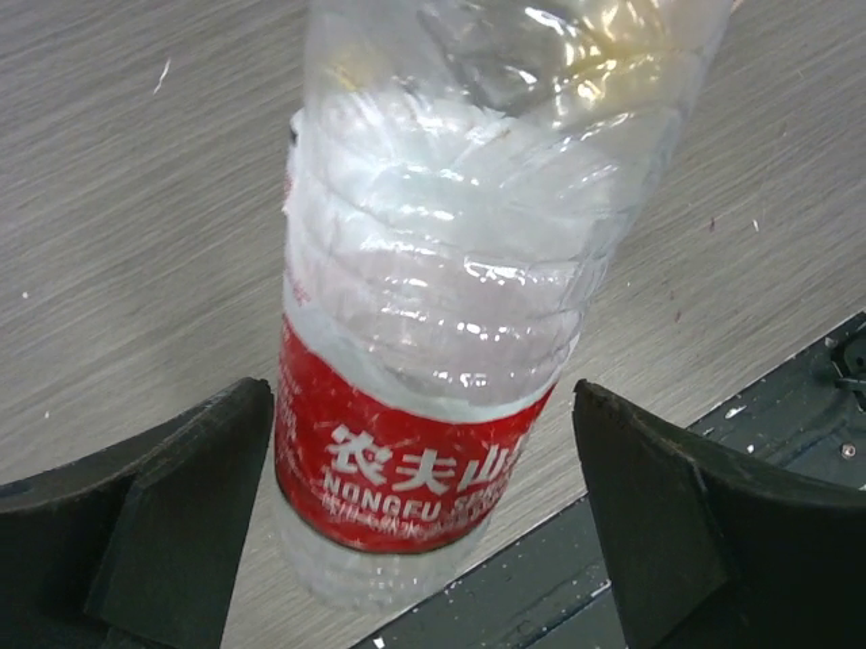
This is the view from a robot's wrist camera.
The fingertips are 0.195m off the work surface.
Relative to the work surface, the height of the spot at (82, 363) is 0.000m.
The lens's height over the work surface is 0.344m.
